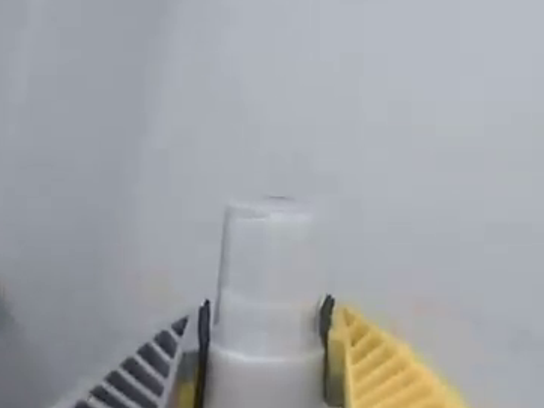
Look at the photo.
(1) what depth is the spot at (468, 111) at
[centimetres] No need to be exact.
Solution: 91 centimetres
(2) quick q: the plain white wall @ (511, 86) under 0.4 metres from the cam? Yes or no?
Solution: No
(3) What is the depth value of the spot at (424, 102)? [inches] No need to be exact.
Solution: 38 inches
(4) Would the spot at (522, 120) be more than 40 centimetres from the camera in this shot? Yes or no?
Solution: Yes
